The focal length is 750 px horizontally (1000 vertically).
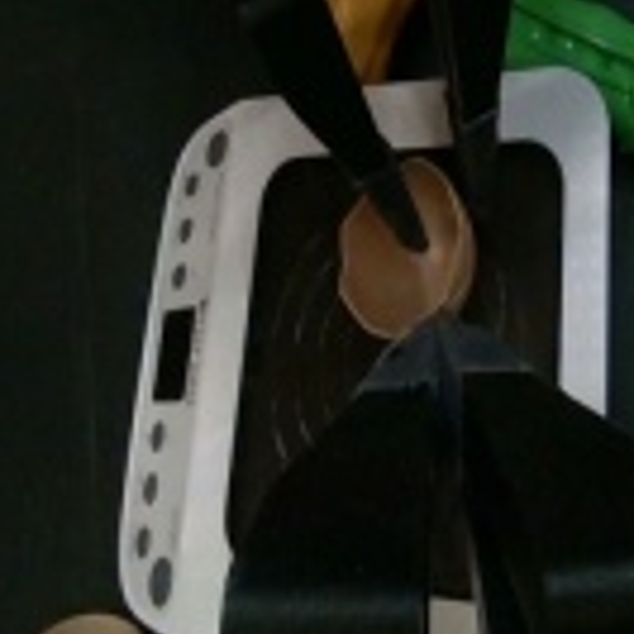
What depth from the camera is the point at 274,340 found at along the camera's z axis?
10.67 inches

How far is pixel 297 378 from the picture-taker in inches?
10.33

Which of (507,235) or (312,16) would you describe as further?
(507,235)

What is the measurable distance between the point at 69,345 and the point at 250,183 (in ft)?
0.38

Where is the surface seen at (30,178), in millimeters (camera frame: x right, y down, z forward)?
(-142, -52, 391)

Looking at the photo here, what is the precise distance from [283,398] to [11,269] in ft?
0.61

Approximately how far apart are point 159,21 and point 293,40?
22.5cm

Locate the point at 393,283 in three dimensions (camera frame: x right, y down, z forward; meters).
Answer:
(0.025, -0.008, 0.240)

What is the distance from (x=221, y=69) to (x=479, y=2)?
196mm

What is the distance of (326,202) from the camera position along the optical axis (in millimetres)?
277

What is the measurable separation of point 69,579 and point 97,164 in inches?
5.66

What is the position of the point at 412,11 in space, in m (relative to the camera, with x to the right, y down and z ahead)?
(0.040, -0.096, 0.309)

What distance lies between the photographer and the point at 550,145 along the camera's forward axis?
24.1 cm

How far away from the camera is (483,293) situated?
9.50 inches

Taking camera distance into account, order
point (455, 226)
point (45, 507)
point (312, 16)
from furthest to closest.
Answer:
1. point (45, 507)
2. point (455, 226)
3. point (312, 16)

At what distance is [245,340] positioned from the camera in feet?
0.90

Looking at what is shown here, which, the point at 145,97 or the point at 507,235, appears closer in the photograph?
the point at 507,235

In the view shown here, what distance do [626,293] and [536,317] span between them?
4.2cm

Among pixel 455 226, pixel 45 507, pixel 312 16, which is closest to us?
pixel 312 16

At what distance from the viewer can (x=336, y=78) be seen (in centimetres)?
18.0

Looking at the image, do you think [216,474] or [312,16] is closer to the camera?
[312,16]

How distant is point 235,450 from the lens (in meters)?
0.27

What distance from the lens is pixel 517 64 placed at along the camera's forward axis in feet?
0.86
